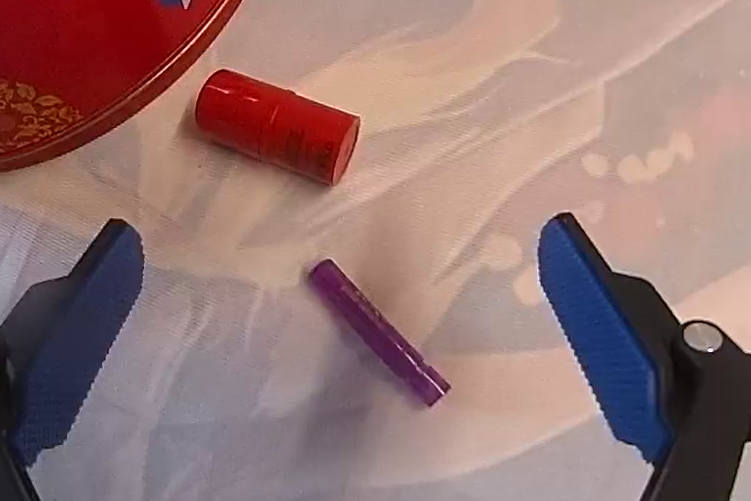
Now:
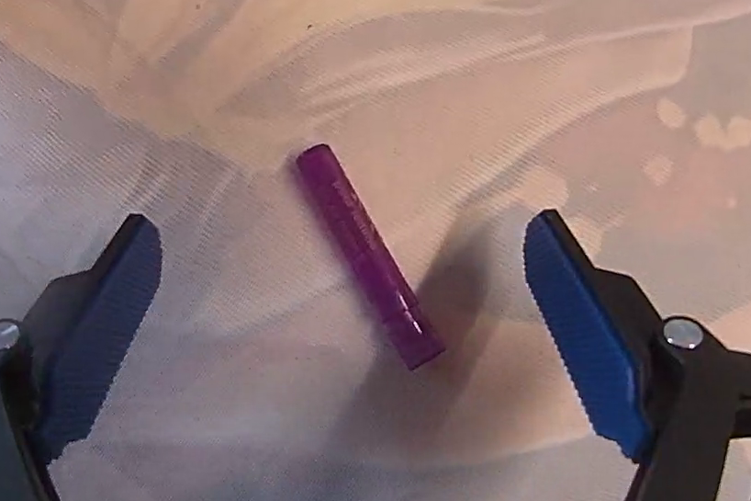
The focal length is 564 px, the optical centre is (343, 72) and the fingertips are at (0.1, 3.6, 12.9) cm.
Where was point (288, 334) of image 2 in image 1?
[328, 404]
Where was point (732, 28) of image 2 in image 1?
[641, 72]
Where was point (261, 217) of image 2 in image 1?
[290, 321]
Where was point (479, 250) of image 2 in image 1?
[458, 309]
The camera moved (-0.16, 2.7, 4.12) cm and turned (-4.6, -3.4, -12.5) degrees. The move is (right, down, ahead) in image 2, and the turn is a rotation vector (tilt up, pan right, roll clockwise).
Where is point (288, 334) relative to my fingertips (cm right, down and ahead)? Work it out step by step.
In image 1: (328, 404)
Lens distortion: too large to triangulate
Estimated depth ~ 12.6 cm
Right of the camera ~ -1.3 cm
Down from the camera ~ 6.4 cm
From the fingertips = (right, down, depth) - fingertips = (-1.3, 6.4, 12.6) - (0.1, 3.6, 12.9) = (-1.4, 2.8, -0.3) cm
Between the fingers? no
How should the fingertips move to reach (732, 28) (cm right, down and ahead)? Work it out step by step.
In image 1: (641, 72)
Lens distortion: too large to triangulate
Estimated depth ~ 16.4 cm
Right of the camera ~ 13.7 cm
Down from the camera ~ -1.5 cm
From the fingertips = (right, down, depth) - fingertips = (13.7, -1.5, 16.4) - (0.1, 3.6, 12.9) = (13.6, -5.1, 3.5) cm
Between the fingers? no
